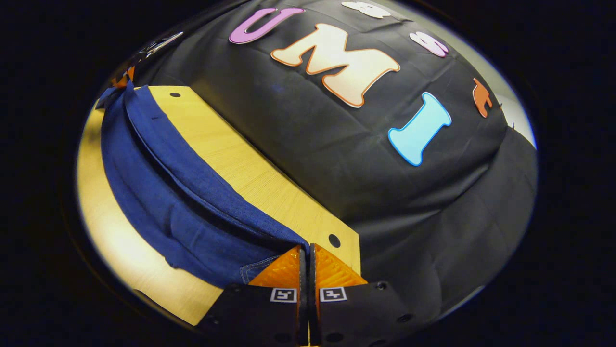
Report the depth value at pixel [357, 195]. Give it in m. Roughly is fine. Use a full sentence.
The distance from the camera to pixel [357, 195] is 0.52 metres.
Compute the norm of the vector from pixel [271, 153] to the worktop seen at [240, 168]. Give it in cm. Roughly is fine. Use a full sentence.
In the real scene, pixel [271, 153] and the worktop seen at [240, 168] are separated by 13 centimetres, point to point.
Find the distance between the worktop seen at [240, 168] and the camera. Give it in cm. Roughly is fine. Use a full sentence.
The worktop seen at [240, 168] is at a depth of 39 centimetres.
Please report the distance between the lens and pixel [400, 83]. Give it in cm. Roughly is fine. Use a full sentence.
The camera is separated from pixel [400, 83] by 31 centimetres.
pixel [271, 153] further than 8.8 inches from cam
yes
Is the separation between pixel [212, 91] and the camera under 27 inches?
yes
